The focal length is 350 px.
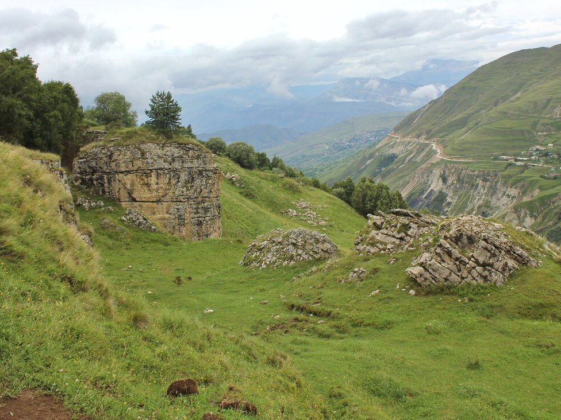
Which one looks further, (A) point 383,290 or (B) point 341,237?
(B) point 341,237

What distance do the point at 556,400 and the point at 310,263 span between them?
1903 centimetres

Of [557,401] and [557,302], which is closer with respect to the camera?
[557,401]

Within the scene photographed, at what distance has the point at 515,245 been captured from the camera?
65.4ft

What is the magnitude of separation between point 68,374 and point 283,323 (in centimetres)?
1275

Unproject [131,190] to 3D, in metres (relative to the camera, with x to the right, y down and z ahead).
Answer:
(-15.43, -2.05, 38.27)

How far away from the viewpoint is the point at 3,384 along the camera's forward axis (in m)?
6.67

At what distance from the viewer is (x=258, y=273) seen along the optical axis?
2858 centimetres

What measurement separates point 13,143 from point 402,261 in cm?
3266

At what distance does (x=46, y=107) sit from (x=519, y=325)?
40.5 meters

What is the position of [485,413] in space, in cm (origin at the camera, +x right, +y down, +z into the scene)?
(634, 630, 1051)

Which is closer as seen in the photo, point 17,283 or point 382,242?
point 17,283

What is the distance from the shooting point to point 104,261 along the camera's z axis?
95.9 feet

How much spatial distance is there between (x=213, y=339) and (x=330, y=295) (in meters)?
9.82

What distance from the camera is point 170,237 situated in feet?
123

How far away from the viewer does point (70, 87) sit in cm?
3949

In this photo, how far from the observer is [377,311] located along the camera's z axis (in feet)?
60.2

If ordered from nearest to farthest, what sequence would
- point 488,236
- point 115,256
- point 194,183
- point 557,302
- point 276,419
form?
point 276,419 < point 557,302 < point 488,236 < point 115,256 < point 194,183

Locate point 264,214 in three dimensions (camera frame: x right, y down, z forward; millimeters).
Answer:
(-2305, 686, 54952)

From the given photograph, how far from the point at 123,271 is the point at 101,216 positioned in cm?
1006

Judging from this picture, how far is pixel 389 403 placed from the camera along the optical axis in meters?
11.6

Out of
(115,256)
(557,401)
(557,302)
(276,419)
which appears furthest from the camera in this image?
(115,256)

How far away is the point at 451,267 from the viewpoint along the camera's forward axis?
18.7 meters
